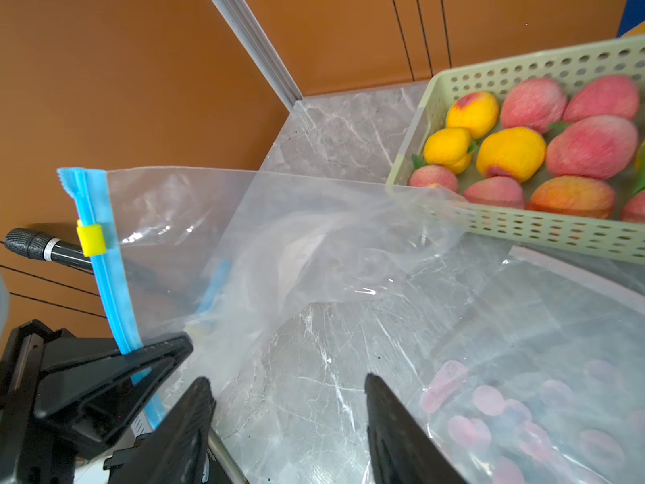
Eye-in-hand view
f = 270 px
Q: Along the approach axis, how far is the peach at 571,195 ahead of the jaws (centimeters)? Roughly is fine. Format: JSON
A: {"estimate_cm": 20}
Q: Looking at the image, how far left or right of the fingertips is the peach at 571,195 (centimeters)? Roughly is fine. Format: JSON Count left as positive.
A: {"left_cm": -28}
